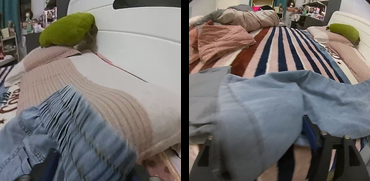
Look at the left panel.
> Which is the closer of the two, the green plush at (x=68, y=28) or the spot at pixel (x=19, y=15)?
The green plush at (x=68, y=28).
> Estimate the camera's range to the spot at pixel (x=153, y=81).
0.413 metres.
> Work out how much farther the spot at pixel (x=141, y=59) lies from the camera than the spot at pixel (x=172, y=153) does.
0.199 metres.
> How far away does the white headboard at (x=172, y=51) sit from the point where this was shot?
0.339 metres.
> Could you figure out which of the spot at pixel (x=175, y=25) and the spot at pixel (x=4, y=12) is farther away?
The spot at pixel (x=4, y=12).
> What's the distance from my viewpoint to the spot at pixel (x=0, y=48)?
1.843 metres.
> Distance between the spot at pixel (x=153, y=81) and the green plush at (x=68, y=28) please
0.497 metres.
